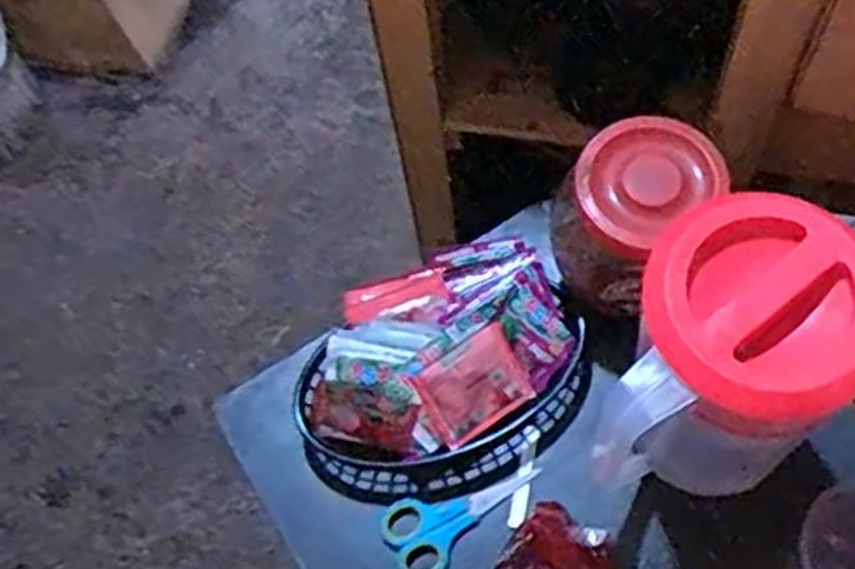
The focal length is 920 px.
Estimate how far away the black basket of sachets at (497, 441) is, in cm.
67.6
